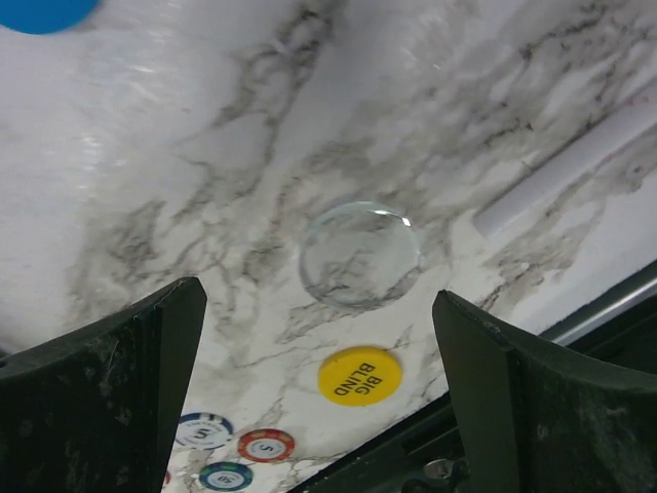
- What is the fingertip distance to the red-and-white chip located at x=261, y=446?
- 0.181 m
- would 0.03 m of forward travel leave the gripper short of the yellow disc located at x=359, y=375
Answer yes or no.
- No
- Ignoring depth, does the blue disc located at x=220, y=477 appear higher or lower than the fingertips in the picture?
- Lower
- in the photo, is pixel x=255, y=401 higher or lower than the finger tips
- Lower
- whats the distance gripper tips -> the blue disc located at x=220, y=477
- 0.228 m
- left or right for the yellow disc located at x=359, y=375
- Right
